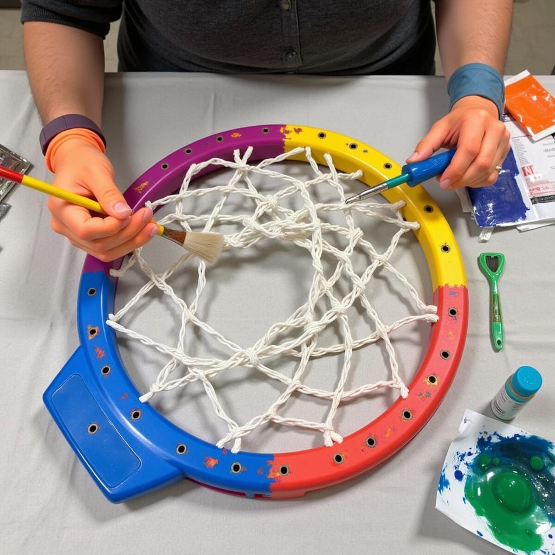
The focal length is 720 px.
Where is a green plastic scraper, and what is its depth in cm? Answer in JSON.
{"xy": [493, 276], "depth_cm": 93.7}
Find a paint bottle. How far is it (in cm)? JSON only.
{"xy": [516, 392], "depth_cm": 80.9}
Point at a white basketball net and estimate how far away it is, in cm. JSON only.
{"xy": [304, 316], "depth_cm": 90.0}
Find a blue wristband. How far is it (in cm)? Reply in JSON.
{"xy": [477, 85], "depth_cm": 95.7}
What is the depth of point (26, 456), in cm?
86.3
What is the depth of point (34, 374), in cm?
90.5
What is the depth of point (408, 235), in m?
0.98
